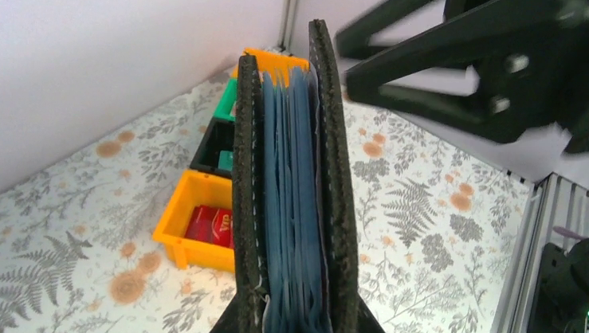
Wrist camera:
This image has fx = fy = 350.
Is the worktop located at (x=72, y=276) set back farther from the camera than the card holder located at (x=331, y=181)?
Yep
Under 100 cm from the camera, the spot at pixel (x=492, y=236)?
Yep
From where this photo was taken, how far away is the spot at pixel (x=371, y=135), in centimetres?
74.6 cm
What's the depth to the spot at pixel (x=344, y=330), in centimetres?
5.5 cm
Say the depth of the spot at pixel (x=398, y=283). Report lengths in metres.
0.532 m
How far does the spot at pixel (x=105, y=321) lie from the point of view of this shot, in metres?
0.432 m
